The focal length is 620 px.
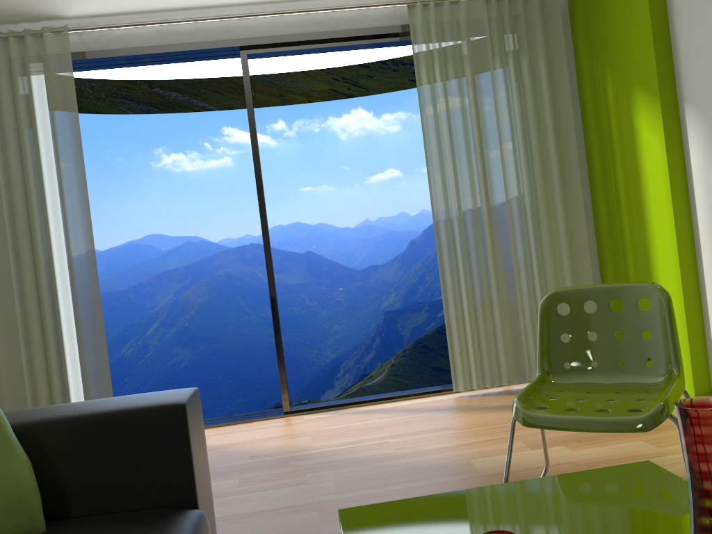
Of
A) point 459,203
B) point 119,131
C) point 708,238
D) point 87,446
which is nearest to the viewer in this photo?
point 87,446

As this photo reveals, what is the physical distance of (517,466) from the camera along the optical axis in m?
2.62

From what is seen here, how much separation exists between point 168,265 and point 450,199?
6.78 m

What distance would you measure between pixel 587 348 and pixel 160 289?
27.7 feet

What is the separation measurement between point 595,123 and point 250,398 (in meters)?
7.52

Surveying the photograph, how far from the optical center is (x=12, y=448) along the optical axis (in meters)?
1.53

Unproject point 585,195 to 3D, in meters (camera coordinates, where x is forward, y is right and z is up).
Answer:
(4.23, 1.58, 0.49)

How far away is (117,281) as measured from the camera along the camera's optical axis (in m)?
9.43

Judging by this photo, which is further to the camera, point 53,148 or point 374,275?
point 374,275

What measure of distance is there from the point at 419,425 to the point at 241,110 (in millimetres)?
7834

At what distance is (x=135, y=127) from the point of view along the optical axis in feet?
31.7

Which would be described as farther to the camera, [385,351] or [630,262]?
[385,351]

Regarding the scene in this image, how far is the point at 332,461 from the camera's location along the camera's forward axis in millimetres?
2992

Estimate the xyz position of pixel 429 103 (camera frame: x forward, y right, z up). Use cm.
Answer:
(399, 47, 106)

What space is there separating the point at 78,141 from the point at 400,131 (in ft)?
23.0

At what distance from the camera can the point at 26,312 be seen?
12.4ft

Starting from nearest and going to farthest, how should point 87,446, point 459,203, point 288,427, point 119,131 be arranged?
point 87,446
point 288,427
point 459,203
point 119,131

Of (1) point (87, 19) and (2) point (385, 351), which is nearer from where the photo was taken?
(1) point (87, 19)

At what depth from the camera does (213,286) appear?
32.7ft

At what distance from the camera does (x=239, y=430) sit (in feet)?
12.5

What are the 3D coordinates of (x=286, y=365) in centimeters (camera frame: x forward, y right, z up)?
(1017, -115, -162)

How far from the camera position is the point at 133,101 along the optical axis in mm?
9672

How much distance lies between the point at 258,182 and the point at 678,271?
2561 millimetres
